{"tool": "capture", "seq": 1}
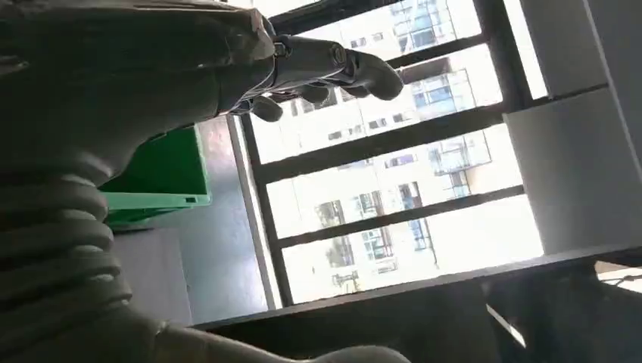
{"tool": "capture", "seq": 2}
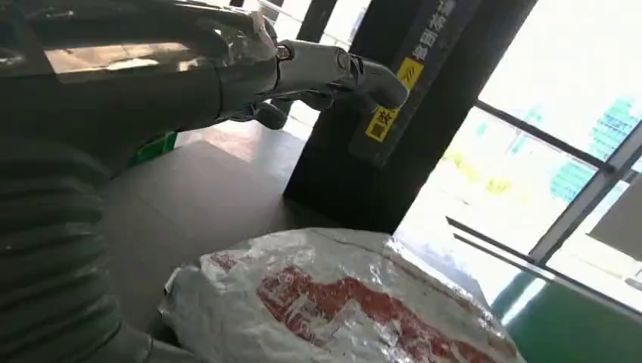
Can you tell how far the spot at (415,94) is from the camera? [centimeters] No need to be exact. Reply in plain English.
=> The camera is separated from the spot at (415,94) by 34 cm.
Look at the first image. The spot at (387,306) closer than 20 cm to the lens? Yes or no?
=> No
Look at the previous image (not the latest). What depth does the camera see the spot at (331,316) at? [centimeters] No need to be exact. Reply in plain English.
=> The spot at (331,316) is at a depth of 39 cm.
